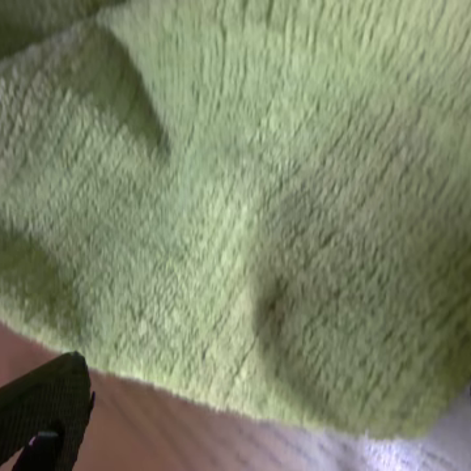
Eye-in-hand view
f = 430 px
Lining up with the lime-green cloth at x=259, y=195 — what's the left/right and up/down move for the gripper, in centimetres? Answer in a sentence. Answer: The gripper is lined up with the lime-green cloth once it moves 0.5 centimetres to the left and 2.9 centimetres up.
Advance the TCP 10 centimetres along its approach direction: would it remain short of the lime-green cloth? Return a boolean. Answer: False
